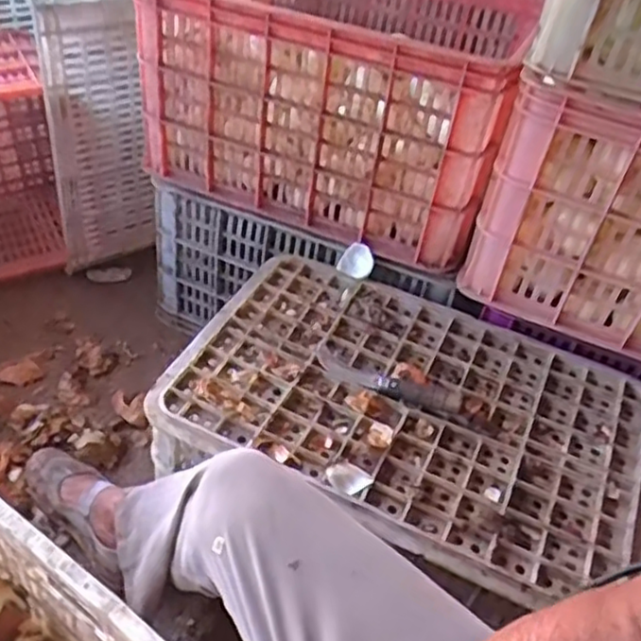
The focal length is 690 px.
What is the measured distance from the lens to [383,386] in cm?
80.3

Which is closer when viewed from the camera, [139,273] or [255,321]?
[255,321]

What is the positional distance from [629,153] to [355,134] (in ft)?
1.046

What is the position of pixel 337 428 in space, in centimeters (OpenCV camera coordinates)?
(1.8, 12.0, 76.3)

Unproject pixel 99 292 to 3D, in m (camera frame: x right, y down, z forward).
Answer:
(-0.429, -0.054, 1.314)

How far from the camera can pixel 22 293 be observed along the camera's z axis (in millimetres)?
1273

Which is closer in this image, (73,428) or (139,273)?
(73,428)

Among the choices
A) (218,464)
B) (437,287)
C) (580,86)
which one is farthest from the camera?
(437,287)

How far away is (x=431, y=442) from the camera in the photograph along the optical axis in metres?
0.764

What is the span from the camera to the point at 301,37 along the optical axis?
837mm

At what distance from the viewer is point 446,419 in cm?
77.9

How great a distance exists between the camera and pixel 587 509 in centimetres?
71.6

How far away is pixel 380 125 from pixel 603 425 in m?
0.443

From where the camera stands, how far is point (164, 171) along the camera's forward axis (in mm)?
1049

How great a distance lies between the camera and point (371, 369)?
0.831 metres

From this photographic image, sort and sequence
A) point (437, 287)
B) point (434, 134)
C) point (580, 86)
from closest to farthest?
point (580, 86)
point (434, 134)
point (437, 287)

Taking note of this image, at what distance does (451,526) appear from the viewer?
0.683 meters

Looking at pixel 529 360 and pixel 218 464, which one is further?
pixel 529 360

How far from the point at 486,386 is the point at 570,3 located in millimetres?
415

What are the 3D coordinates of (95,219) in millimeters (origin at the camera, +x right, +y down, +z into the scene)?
(-424, -189, 1273)

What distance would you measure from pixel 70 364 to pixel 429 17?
80.7 cm

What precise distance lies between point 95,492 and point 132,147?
0.655 meters

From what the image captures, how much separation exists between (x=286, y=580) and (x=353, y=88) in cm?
59.9
